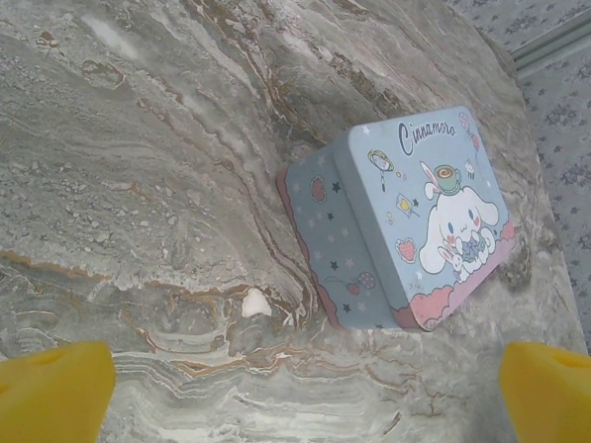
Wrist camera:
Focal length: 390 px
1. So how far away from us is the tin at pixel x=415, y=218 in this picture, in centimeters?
Depth: 24.1 centimeters.
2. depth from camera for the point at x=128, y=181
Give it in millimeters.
I'd say 210 millimeters.
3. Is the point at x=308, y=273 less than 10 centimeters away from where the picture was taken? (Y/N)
N.
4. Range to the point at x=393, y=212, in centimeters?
Close to 22.9 centimeters.
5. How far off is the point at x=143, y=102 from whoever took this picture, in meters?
It's 0.225 meters away.
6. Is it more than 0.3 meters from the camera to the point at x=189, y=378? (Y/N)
N.
